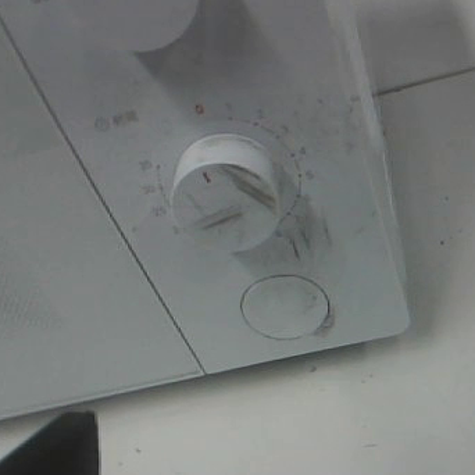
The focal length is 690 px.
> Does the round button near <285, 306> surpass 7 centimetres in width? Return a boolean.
false
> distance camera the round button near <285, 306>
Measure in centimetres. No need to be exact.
roughly 28 centimetres
